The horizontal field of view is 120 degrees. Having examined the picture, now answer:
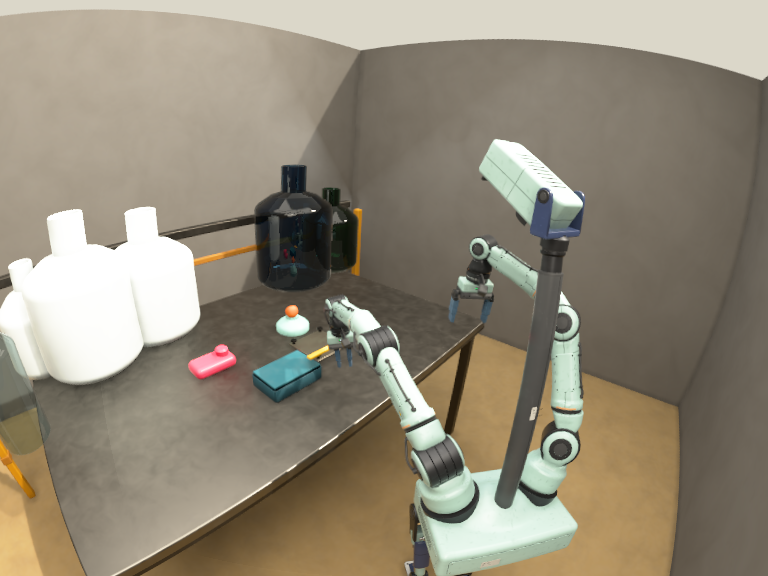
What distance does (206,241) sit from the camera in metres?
2.648

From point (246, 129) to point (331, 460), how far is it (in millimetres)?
2472

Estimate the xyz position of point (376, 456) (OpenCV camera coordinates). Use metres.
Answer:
(-0.042, 0.941, 1.911)

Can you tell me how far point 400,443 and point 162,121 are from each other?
103.38 inches

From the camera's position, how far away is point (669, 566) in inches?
41.74

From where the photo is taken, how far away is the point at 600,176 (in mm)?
2290

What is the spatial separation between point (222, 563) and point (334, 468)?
31.38 inches

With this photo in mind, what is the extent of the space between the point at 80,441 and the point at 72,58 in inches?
86.52

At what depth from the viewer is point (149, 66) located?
180.9 cm

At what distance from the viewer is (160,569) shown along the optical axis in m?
1.060

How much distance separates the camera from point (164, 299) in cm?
129.2

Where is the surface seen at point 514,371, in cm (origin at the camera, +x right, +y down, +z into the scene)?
(104.1, 66.6, 276.2)

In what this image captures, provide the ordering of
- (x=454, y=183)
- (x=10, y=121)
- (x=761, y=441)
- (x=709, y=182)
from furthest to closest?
1. (x=454, y=183)
2. (x=709, y=182)
3. (x=10, y=121)
4. (x=761, y=441)

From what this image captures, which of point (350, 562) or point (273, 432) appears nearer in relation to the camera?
point (273, 432)

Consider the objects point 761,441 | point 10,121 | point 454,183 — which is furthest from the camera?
point 454,183

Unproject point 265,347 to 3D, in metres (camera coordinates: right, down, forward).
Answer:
(-0.494, 0.248, 1.467)

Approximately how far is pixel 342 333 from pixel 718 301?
2.676 m

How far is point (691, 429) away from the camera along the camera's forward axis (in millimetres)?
1749

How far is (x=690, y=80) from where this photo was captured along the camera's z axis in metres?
1.625

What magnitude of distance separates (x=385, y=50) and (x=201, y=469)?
3.615 m

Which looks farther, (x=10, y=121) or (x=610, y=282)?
(x=610, y=282)

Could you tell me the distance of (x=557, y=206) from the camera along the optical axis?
0.588 meters
